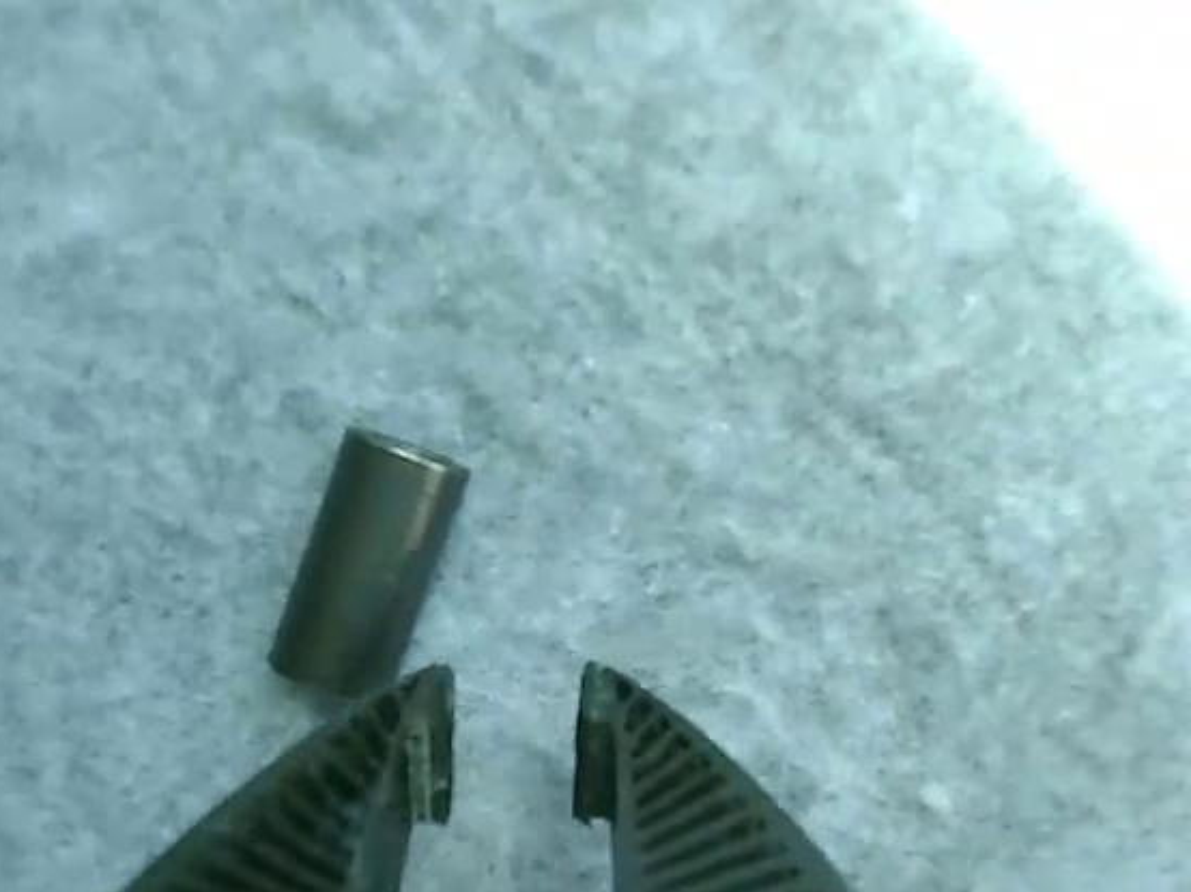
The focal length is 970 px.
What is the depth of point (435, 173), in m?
0.133
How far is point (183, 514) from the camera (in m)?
0.140
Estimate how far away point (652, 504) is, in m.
0.137
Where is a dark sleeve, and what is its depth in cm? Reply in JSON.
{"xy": [370, 559], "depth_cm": 12.4}
